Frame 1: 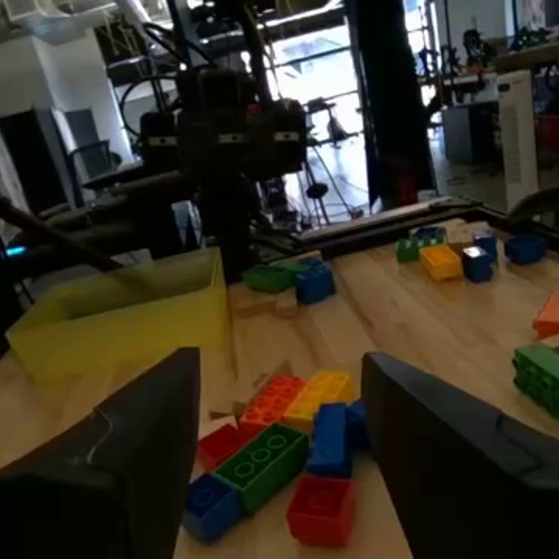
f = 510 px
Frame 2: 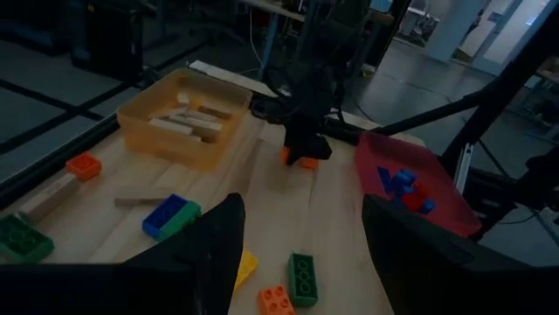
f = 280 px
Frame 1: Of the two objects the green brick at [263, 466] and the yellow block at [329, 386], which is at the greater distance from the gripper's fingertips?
the yellow block

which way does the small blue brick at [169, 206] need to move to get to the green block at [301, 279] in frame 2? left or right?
right

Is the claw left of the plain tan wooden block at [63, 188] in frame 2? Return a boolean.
false

